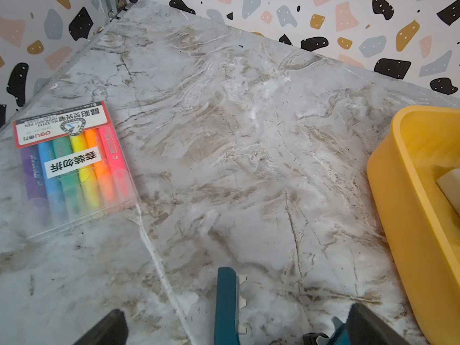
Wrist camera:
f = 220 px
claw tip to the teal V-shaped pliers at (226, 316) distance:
3.2 in
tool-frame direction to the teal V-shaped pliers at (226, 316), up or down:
down
